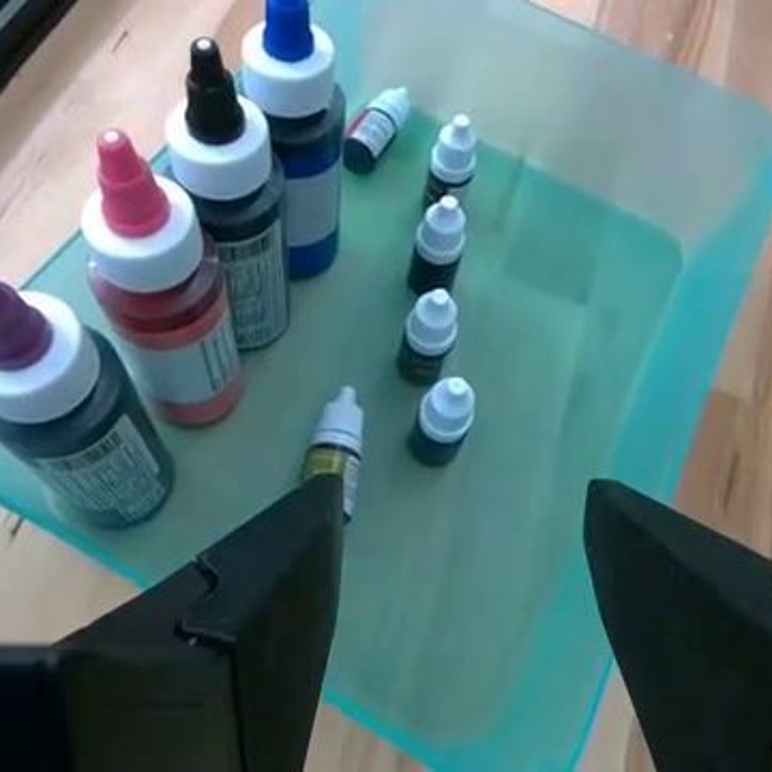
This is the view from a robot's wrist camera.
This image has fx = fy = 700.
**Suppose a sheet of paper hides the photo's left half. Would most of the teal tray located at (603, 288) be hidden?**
no

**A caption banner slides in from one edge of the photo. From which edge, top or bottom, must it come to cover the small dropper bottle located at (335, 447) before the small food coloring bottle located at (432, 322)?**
bottom

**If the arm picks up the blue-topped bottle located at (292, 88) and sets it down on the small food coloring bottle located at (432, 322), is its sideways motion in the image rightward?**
yes

